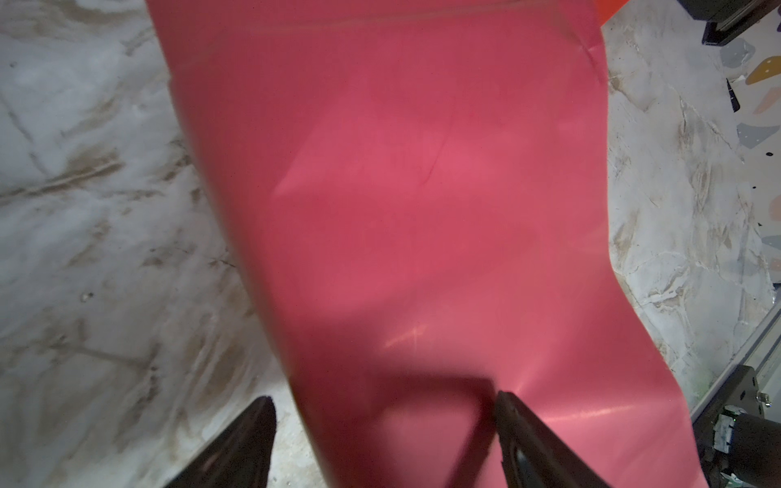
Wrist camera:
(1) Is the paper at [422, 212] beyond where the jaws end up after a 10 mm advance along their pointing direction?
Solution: yes
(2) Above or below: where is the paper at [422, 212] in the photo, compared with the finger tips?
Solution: above
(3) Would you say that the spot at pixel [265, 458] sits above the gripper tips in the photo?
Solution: no
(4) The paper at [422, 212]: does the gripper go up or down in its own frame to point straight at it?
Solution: up
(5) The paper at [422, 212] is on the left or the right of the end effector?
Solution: right
